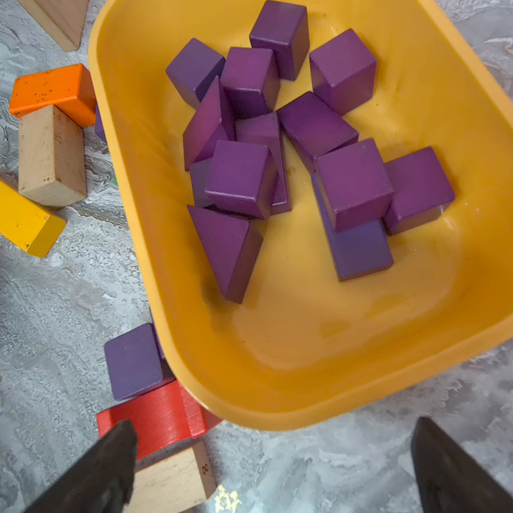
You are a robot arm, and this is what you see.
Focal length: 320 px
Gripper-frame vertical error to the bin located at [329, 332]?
down 2.7 centimeters
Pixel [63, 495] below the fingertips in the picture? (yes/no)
yes
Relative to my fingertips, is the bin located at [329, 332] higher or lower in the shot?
higher
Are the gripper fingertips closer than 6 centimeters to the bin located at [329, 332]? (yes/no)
no
